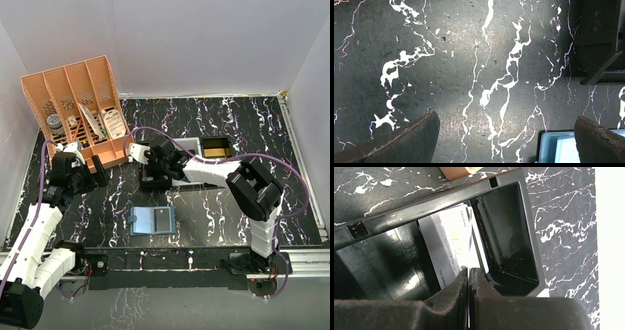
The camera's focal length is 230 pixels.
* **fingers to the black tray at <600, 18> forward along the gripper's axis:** 6 inches
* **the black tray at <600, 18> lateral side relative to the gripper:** right
